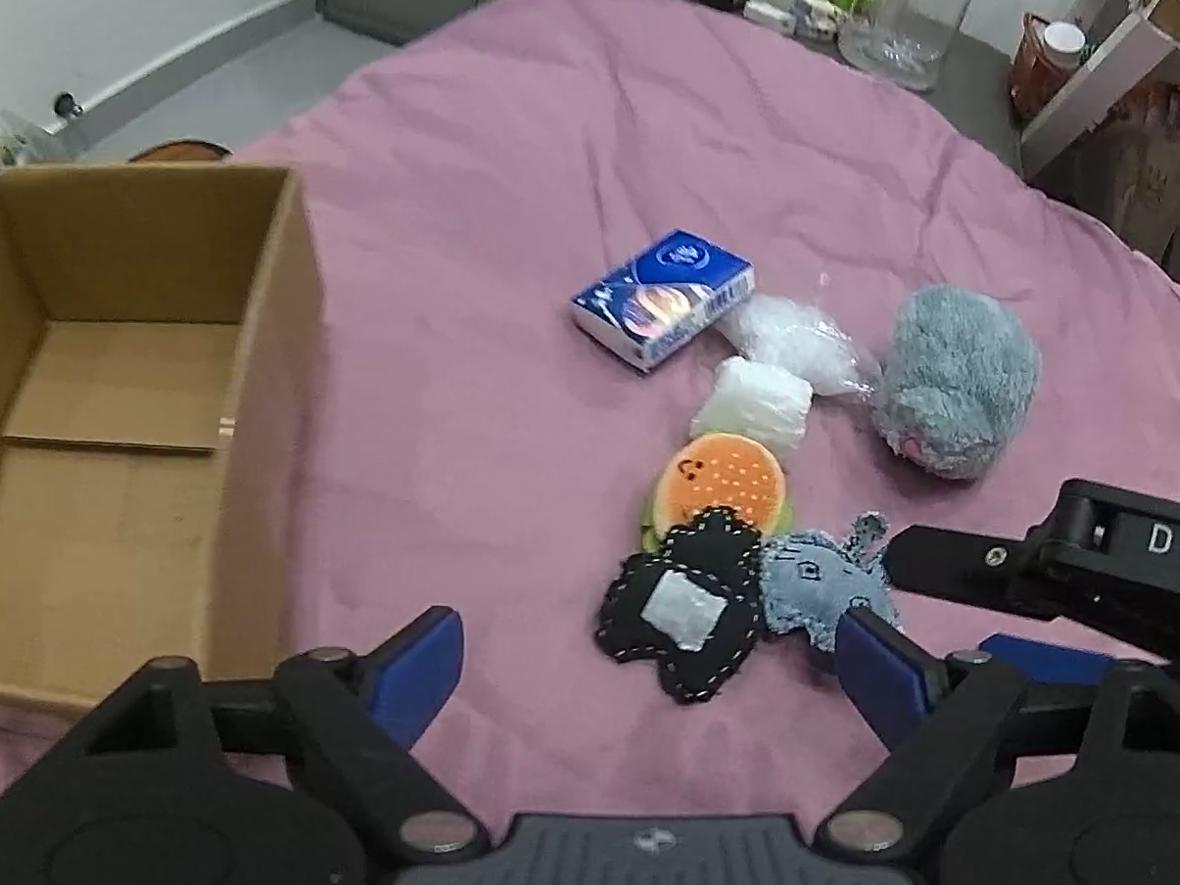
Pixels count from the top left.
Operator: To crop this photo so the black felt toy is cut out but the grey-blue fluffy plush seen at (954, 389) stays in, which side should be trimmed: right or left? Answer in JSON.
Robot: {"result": "left"}
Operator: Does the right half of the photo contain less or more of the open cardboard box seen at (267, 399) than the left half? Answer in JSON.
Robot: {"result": "less"}
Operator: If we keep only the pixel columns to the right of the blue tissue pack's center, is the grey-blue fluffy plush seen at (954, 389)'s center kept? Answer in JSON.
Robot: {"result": "yes"}
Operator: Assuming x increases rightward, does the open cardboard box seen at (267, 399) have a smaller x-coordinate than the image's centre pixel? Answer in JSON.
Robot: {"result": "yes"}
